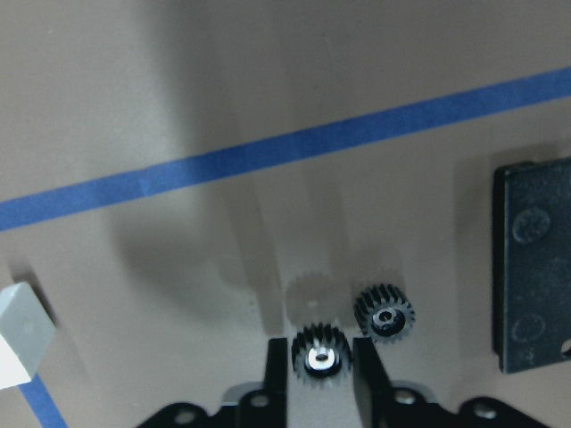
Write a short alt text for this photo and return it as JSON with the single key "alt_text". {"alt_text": "A robot gripper reaches toward small dark gears on a pale surface marked with blue lines."}
How much distance lies between the bearing gear at pixel (318, 358) and the surface at (310, 274), point to point? 33 millimeters
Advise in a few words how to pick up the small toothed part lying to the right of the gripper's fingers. Grip gently across its sides
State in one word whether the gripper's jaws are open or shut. Open
